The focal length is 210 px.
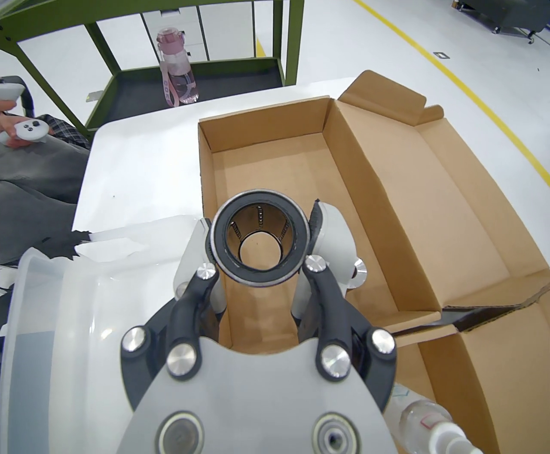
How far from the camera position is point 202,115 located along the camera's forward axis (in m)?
0.414

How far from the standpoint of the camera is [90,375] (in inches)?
9.02

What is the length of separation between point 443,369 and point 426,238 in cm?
13.3

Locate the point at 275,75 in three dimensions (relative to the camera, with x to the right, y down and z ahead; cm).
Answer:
(2.8, -54.8, 76.7)

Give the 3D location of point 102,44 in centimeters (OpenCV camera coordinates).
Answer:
(-58.5, -61.8, 66.5)

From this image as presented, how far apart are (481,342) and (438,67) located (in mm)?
2169

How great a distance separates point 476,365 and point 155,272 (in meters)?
0.365

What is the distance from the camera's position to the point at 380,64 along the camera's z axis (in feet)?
4.866

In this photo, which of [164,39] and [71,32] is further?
[71,32]

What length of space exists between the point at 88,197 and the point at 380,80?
51.9 cm

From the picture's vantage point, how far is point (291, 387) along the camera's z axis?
52 mm

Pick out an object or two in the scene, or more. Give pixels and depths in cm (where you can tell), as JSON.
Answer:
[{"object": "small metal bushing", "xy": [358, 273]}, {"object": "pink water bottle", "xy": [175, 73]}, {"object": "black-rimmed metal cylindrical bearing", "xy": [262, 241], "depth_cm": 28.8}]

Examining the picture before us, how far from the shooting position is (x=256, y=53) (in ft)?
5.488

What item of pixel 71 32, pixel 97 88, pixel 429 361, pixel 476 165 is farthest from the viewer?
pixel 71 32

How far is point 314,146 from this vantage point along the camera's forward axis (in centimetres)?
35.4

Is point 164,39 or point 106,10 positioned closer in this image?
point 106,10

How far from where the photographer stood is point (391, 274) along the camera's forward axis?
241 millimetres

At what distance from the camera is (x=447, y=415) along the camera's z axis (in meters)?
0.118
